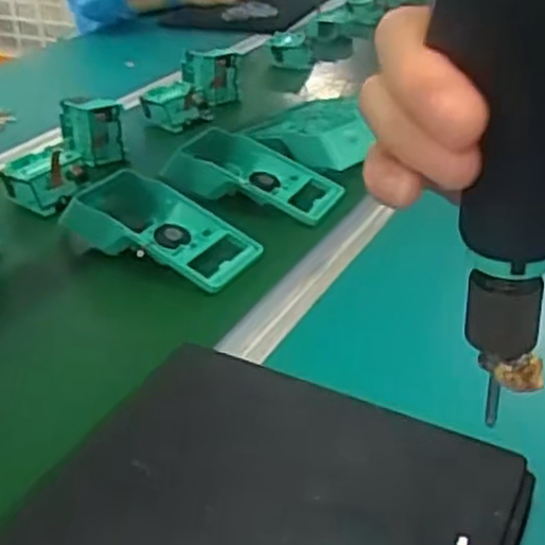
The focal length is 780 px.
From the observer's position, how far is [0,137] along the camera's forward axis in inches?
39.19

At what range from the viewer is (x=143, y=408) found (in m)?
0.512

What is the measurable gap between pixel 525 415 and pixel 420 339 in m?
0.129

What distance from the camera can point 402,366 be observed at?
59.8cm

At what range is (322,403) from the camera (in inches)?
20.48

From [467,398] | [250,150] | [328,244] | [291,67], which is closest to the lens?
[467,398]

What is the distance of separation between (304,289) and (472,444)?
0.759 ft

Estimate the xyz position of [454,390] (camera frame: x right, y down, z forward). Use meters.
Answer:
(0.133, 0.086, 0.577)

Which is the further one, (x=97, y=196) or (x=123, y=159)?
(x=123, y=159)

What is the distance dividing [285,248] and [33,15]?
5.877ft

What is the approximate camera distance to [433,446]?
491mm

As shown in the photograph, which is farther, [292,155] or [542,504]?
[292,155]

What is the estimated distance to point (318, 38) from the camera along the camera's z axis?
1.337m

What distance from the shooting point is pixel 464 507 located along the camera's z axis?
1.474ft

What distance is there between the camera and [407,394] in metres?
0.586

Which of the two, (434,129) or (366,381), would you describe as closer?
(434,129)

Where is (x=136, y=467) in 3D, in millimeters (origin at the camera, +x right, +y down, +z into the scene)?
(-80, 113, 478)

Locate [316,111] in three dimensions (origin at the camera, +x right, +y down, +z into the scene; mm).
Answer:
(56, -204, 977)

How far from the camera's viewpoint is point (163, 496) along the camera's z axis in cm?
46.2

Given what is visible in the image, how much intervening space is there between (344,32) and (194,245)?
789mm

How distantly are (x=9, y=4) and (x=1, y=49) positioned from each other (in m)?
0.175

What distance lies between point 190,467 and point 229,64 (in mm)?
705

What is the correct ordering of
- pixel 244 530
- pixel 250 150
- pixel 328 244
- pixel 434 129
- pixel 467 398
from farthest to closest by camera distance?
pixel 250 150
pixel 328 244
pixel 467 398
pixel 244 530
pixel 434 129
